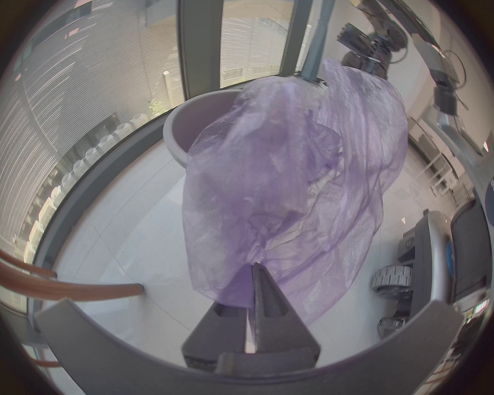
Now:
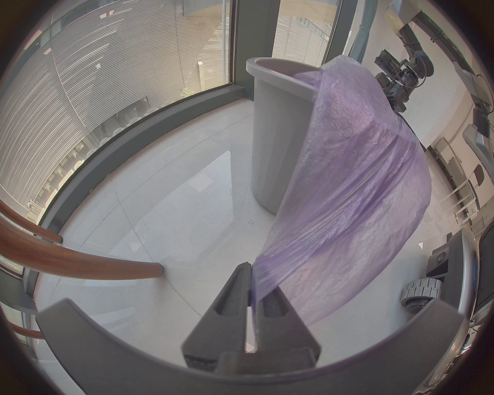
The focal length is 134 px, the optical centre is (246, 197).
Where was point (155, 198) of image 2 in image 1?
[128, 228]
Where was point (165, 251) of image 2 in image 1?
[142, 273]
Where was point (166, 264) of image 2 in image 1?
[145, 283]
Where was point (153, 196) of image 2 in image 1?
[126, 227]
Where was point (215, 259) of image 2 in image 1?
[182, 274]
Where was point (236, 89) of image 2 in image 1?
hidden
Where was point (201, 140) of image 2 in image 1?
[161, 166]
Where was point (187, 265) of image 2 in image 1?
[160, 281]
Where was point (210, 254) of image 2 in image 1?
[177, 270]
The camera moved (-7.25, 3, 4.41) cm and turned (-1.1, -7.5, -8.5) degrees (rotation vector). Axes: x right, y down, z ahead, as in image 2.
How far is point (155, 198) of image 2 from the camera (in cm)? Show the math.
Match in image 1: (128, 228)
Lens distortion: too large to triangulate
Depth by eye: about 27.4 cm
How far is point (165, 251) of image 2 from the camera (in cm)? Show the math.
Match in image 1: (142, 273)
Lens distortion: too large to triangulate
Depth by eye: about 22.2 cm
